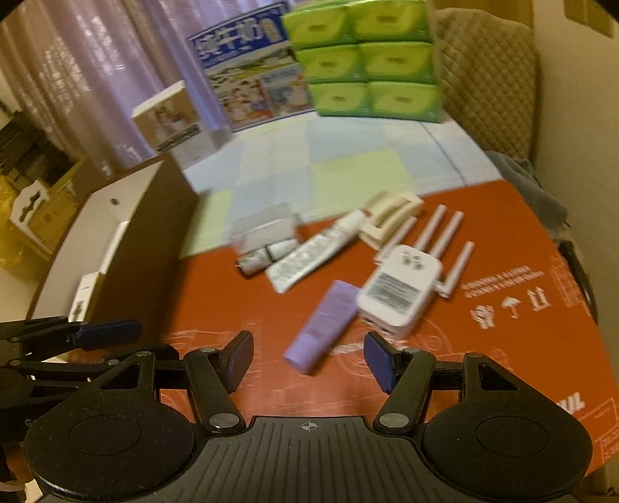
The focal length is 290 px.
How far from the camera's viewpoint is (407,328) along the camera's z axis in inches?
10.25

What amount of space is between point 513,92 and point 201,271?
0.896m

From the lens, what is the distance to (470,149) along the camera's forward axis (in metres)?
0.401

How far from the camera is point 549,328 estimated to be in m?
0.221

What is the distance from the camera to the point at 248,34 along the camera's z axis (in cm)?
44.0

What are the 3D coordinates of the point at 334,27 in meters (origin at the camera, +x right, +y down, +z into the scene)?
(0.040, -0.416, 0.372)

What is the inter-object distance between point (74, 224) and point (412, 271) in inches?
23.76

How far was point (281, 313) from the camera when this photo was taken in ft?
1.082

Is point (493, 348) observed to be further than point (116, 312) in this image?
No

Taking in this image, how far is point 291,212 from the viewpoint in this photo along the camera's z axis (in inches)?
15.94

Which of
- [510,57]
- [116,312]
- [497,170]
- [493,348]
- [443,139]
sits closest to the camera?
[493,348]

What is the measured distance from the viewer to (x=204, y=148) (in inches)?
23.29

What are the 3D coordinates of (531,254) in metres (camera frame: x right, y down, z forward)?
(0.265, -0.015, 0.274)

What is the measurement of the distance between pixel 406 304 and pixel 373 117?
0.430 metres

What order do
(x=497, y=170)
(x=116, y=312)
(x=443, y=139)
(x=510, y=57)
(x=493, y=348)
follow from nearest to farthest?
1. (x=493, y=348)
2. (x=116, y=312)
3. (x=497, y=170)
4. (x=443, y=139)
5. (x=510, y=57)

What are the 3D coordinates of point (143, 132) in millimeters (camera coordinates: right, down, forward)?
(-362, -292, 500)

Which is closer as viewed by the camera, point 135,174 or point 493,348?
point 493,348

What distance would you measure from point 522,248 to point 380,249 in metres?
0.184

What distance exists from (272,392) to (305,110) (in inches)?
23.15

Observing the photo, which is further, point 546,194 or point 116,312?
point 546,194

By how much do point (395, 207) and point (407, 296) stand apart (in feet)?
0.429

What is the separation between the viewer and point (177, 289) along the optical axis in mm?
400

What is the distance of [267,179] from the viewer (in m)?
0.489
